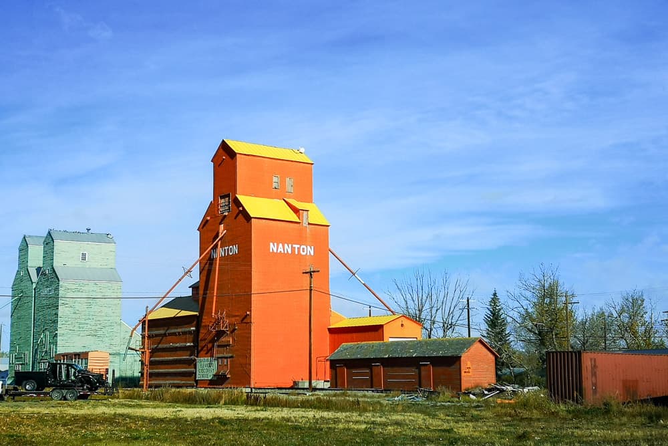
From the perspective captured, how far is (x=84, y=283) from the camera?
257ft

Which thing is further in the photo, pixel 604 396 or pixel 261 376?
pixel 261 376

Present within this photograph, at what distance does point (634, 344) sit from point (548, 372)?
141 feet

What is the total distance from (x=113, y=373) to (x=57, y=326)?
2448 centimetres

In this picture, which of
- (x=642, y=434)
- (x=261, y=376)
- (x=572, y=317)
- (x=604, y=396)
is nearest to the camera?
(x=642, y=434)

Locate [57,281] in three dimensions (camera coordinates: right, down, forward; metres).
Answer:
(-27.09, 5.69, 76.81)

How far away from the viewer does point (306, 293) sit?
193 feet

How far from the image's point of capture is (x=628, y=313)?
256 feet

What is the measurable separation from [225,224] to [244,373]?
11.7 meters

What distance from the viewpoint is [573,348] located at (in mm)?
77125

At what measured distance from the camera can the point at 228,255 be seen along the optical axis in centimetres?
5931

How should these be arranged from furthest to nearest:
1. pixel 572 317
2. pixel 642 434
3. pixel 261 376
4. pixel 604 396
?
1. pixel 572 317
2. pixel 261 376
3. pixel 604 396
4. pixel 642 434

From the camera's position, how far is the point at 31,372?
4431 centimetres

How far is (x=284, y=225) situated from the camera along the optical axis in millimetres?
58750

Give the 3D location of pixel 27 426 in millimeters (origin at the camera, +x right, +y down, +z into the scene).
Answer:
(-10072, 6663, 25766)

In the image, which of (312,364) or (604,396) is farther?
(312,364)

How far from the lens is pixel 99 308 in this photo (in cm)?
7856

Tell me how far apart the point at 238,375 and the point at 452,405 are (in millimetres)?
22713

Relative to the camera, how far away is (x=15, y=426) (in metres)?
25.8

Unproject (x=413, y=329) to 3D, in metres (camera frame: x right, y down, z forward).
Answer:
(5.85, 7.90, 58.06)

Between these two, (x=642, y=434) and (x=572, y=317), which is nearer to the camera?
(x=642, y=434)

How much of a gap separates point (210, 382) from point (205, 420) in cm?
3050

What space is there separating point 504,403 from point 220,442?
1715 centimetres
